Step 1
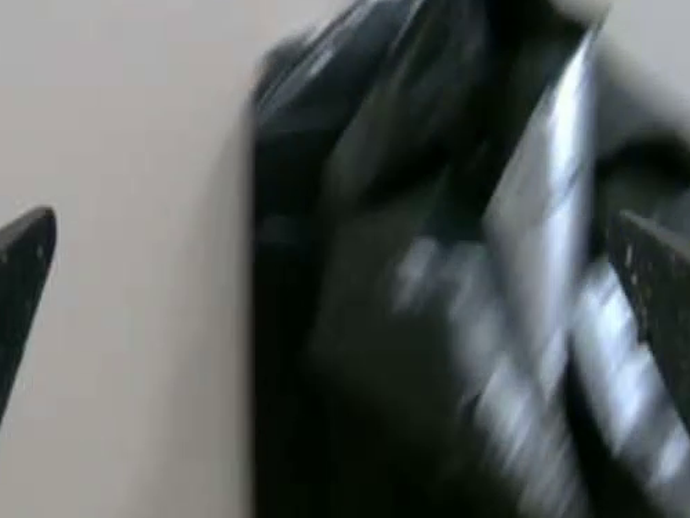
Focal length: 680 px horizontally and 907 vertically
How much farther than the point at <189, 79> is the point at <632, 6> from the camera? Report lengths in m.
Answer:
around 0.119 meters
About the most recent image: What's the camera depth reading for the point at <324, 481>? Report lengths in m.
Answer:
around 0.494 meters
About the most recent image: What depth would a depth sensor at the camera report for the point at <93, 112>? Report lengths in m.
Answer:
around 0.450 meters
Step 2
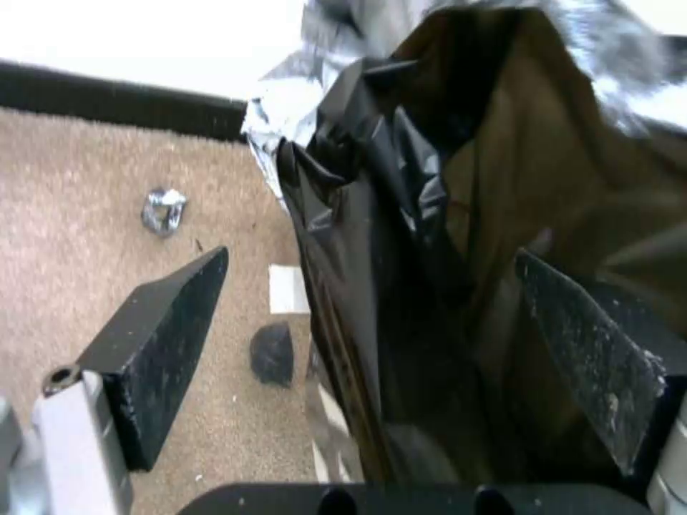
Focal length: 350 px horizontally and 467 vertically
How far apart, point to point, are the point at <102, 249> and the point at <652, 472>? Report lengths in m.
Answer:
around 0.486 meters
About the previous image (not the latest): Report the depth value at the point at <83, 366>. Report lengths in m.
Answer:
around 0.470 meters
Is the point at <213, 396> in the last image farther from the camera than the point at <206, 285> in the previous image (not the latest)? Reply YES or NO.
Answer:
NO
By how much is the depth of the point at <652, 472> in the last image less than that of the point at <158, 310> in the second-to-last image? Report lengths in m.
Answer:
0.409 meters
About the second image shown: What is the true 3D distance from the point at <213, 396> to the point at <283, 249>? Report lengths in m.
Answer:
around 0.166 meters
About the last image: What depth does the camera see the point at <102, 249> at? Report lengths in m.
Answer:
around 0.410 meters
